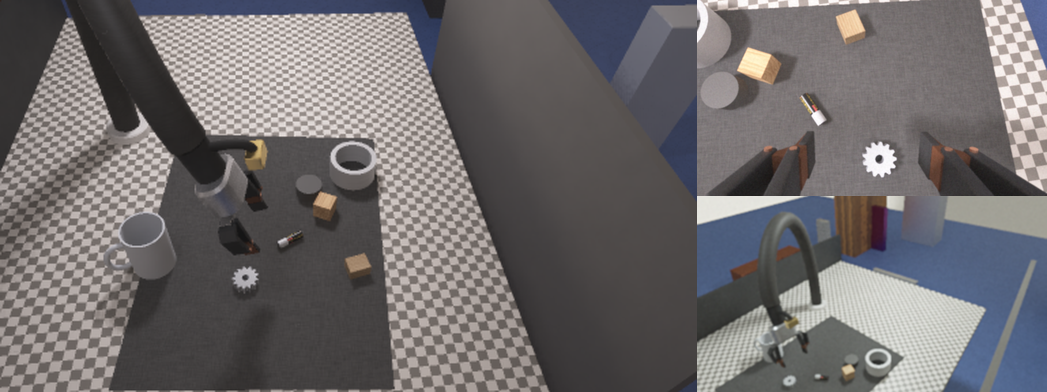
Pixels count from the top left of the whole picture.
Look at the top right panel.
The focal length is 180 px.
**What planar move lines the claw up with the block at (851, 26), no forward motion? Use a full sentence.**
To line the gripper up with the block at (851, 26), it should move 1.5 centimeters to the left and 11.4 centimeters up.

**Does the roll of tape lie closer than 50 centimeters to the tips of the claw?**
Yes.

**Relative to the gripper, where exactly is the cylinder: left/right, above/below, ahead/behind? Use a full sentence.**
The displacement from the fingertips to the cylinder in the end-effector frame is 19.0 centimeters to the left, 2.2 centimeters up and 11.8 centimeters forward.

